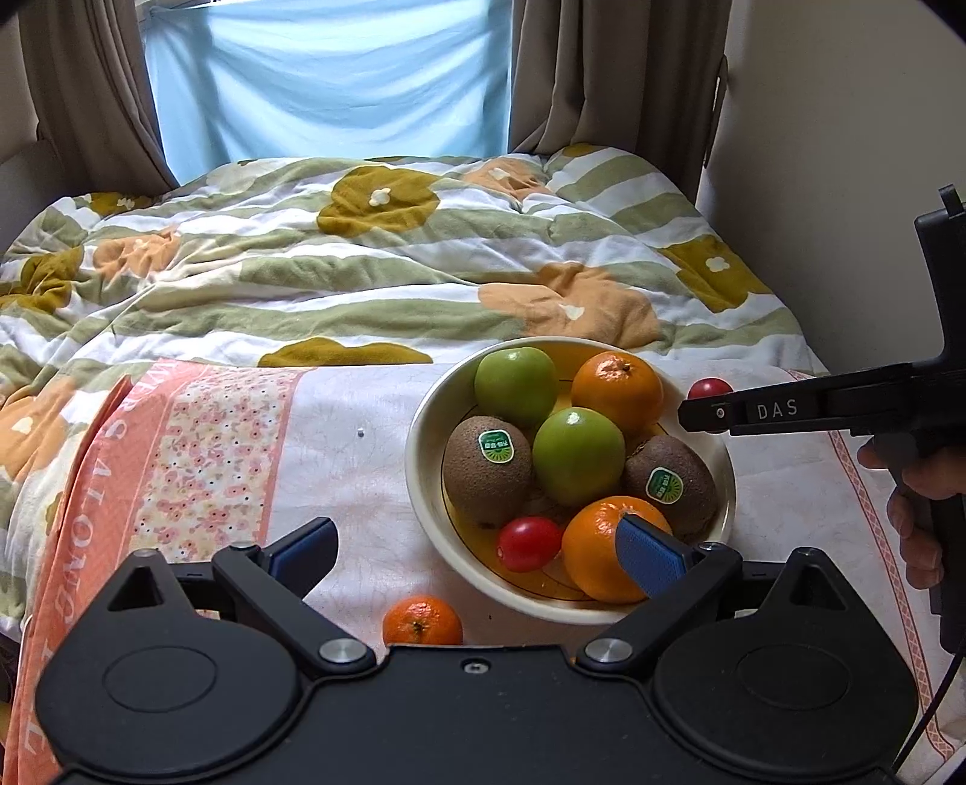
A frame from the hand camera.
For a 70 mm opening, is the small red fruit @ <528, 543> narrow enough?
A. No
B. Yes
B.
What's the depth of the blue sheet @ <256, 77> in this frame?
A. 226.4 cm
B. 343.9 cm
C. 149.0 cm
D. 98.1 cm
D.
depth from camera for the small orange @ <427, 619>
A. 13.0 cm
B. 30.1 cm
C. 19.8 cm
C.
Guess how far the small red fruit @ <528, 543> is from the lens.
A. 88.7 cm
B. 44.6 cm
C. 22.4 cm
C.
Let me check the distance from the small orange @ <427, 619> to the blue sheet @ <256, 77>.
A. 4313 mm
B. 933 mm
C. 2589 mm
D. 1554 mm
D.
